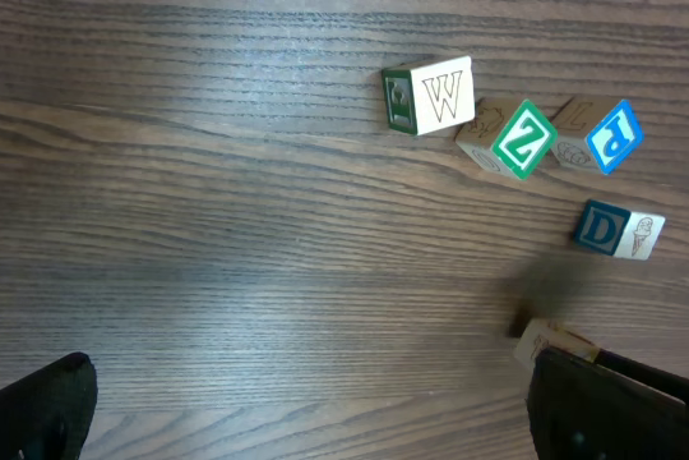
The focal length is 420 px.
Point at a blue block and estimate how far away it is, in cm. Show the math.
Position in the image: (604, 221)
Endpoints: (592, 249), (611, 204)
Apparent size = √((611 - 592)² + (249 - 204)²) = 49 px
Actual size ≈ 3.0 cm
Depth = focal length × actual size / apparent size = 420 × 3.0 / 49 = 25.7 cm
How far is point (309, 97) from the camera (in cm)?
20.0
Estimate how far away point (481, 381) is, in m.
0.299
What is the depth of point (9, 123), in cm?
17.0
